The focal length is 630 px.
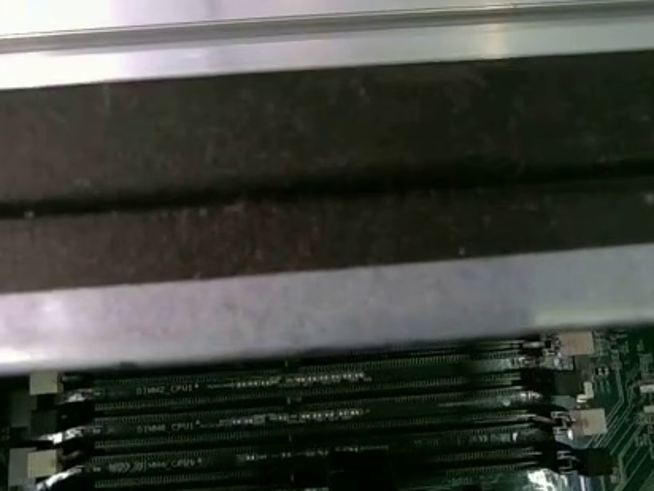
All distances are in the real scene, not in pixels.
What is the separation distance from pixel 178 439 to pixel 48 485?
35mm

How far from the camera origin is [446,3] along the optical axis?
0.761 ft

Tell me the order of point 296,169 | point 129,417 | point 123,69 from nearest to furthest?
1. point 296,169
2. point 129,417
3. point 123,69

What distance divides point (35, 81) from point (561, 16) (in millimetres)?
196

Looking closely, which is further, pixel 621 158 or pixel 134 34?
pixel 134 34

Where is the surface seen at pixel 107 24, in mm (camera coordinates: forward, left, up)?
(225, 81, 82)

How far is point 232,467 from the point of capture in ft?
0.587

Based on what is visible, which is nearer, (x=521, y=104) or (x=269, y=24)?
(x=521, y=104)

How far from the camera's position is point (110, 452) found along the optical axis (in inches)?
6.94

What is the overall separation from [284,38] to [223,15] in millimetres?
25

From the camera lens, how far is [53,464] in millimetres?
161

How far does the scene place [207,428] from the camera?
0.180 m

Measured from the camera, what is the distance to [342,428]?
0.594ft

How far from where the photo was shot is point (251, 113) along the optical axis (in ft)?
0.132

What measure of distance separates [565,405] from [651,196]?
0.151 m

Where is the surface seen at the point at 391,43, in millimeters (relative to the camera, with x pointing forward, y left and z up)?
(229, -24, 74)

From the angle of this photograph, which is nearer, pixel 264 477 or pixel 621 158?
pixel 621 158

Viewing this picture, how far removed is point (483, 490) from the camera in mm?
181

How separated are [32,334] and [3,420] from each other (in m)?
0.164

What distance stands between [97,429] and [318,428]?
62 millimetres

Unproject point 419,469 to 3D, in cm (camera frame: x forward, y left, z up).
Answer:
(18.1, -2.6, -6.2)

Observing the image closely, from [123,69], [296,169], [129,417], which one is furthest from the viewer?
[123,69]

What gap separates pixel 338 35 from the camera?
22.8 cm
